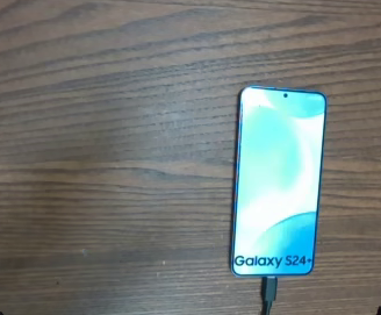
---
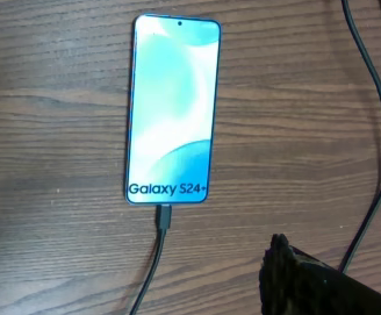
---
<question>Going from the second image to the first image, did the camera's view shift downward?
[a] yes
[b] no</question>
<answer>b</answer>
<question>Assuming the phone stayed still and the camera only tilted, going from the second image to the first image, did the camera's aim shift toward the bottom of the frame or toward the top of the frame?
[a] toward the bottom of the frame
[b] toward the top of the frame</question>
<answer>b</answer>
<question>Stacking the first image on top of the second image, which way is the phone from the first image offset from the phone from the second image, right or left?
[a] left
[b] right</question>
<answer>b</answer>
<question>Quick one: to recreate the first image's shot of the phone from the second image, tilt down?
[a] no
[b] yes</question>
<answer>a</answer>
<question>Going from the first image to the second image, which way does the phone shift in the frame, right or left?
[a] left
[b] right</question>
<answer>a</answer>
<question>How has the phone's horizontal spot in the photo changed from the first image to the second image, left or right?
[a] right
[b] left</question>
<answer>b</answer>
